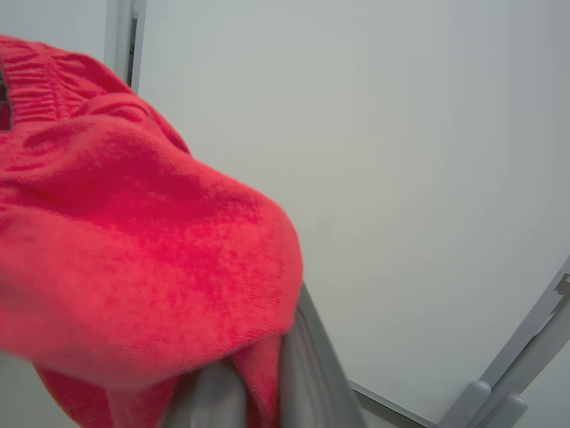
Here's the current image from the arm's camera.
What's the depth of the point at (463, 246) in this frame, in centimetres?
57.3 centimetres.
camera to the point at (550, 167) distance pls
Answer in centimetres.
50.4 centimetres.
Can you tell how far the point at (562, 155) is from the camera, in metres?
0.495 metres.
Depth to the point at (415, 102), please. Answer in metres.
0.536 metres.
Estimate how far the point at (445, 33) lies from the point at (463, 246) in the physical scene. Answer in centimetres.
36.8 centimetres.
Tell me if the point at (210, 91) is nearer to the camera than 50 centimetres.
No.
